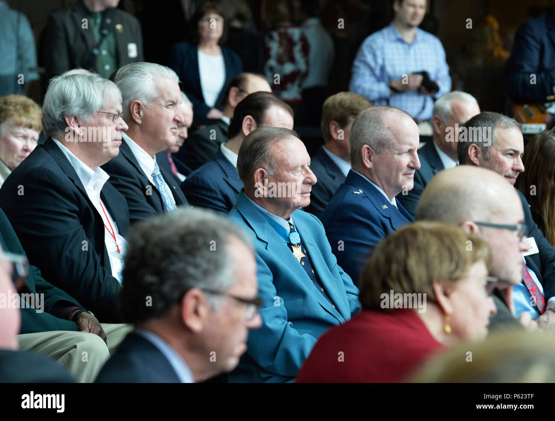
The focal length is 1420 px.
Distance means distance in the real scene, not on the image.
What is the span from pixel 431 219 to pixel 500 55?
10.9m

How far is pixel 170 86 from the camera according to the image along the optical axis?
781 centimetres

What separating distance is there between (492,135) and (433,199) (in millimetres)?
3429

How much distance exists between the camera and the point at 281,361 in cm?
528

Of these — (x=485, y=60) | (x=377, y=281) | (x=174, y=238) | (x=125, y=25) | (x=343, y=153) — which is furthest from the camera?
(x=485, y=60)

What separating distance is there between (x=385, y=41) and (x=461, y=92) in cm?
173

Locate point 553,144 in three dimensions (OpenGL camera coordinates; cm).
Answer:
(161, 38, -827)

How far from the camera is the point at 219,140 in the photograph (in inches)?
409

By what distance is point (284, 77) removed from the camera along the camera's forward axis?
14281mm

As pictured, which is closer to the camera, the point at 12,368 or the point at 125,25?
the point at 12,368

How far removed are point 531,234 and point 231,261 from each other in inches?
191

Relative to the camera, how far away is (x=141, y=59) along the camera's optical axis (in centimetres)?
1173

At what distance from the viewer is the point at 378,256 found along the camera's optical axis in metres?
3.70

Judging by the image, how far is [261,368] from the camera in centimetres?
540

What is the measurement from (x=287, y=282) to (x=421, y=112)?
6.49 metres

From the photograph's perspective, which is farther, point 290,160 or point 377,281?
point 290,160

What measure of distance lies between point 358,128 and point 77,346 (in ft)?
9.64

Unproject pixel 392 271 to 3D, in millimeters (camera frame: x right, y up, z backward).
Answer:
(289, -155, -3592)

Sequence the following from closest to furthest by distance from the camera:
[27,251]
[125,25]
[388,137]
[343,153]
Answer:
[27,251], [388,137], [343,153], [125,25]

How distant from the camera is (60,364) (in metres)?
4.89

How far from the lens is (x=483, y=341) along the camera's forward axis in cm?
246

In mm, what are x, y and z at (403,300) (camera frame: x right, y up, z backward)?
(320, -229, -3605)
